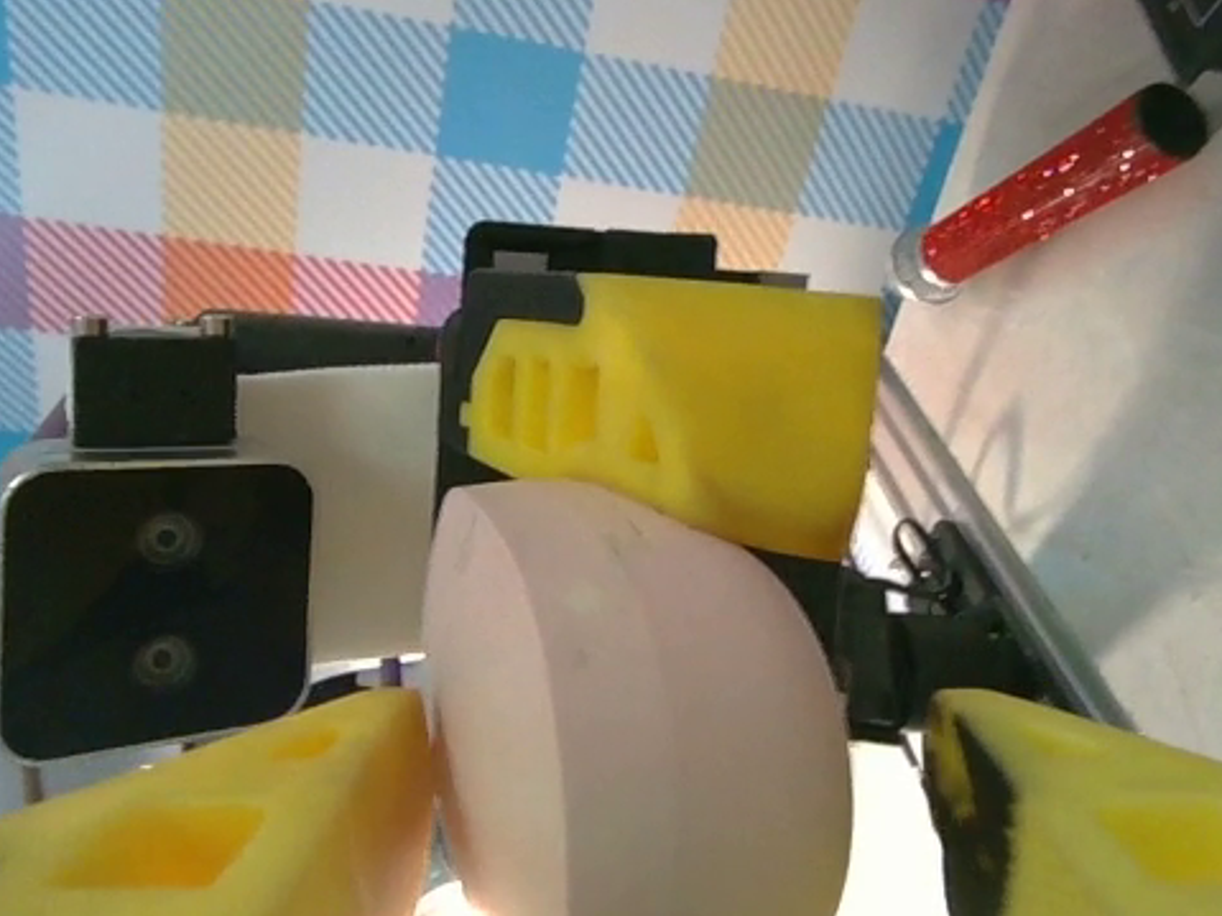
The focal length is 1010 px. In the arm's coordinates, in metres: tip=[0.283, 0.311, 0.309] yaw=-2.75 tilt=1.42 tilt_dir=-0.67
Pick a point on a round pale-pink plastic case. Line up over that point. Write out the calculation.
Round pale-pink plastic case: at (626, 718)
Where the gripper would land: (680, 741)
Offset right in the picture ≈ 0.022 m (measured in the arm's xy plane; from this camera angle, the point appears left of the landing spot)
Offset up in the picture ≈ -0.005 m (measured in the arm's xy plane; from this camera angle, the point appears above the landing spot)
Picture right, in the arm's axes = (cos(yaw), sin(yaw)) = (cos(-2.75), sin(-2.75)) = (-0.924, -0.382)
Picture up, in the arm's axes = (-sin(yaw), cos(yaw)) = (0.382, -0.924)
Move = offset right * picture right + offset up * picture up = 0.022 * (-0.924, -0.382) + (-0.005) * (0.382, -0.924) = (-0.022, -0.004) m
Target = tip + move = (0.283, 0.311) + (-0.022, -0.004) = (0.261, 0.307) m
Distance to move = sqrt((-0.022)^2 + (-0.004)^2) = 0.022 m
Lined up before the move (within 0.02 m)? 0.022 >= 0.02, so no
